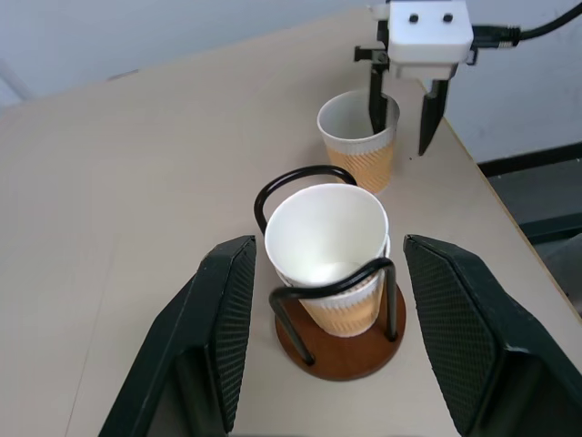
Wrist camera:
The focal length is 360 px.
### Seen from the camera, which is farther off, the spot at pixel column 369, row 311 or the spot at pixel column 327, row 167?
The spot at pixel column 327, row 167.

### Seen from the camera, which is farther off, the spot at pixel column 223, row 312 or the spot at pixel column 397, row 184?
The spot at pixel column 397, row 184.

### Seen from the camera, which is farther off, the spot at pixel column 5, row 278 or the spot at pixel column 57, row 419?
The spot at pixel column 5, row 278.

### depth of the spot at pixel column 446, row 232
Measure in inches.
12.6 inches.

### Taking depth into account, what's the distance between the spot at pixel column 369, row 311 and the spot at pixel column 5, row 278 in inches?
17.0 inches.

